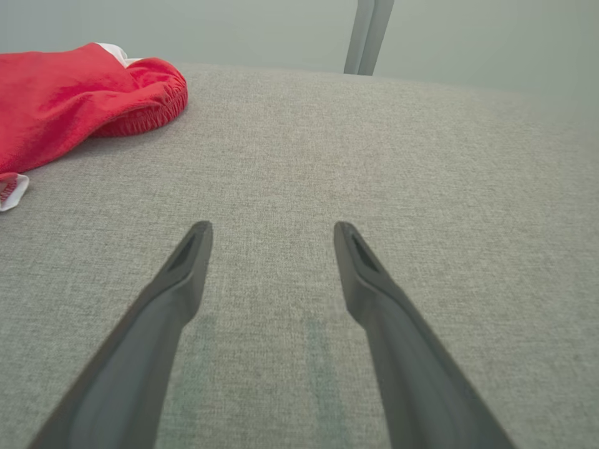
Q1. State how much farther from the camera the spot at pixel (568, 381) is than the spot at pixel (199, 366). Answer in a sentence.
A1. The difference in camera distance, the spot at pixel (568, 381) minus the spot at pixel (199, 366), is 2.1 cm.

Q2. State how much farther from the camera the spot at pixel (218, 71) is than the spot at pixel (108, 90). Answer in a sentence.
A2. The difference in camera distance, the spot at pixel (218, 71) minus the spot at pixel (108, 90), is 13.2 cm.

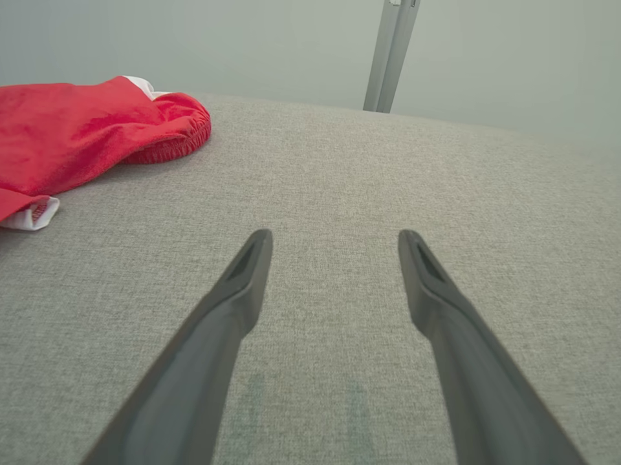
Q3. State how much farther from the camera the spot at pixel (215, 61) is than the spot at pixel (27, 396). Answer in a sentence.
A3. The difference in camera distance, the spot at pixel (215, 61) minus the spot at pixel (27, 396), is 51.7 cm.

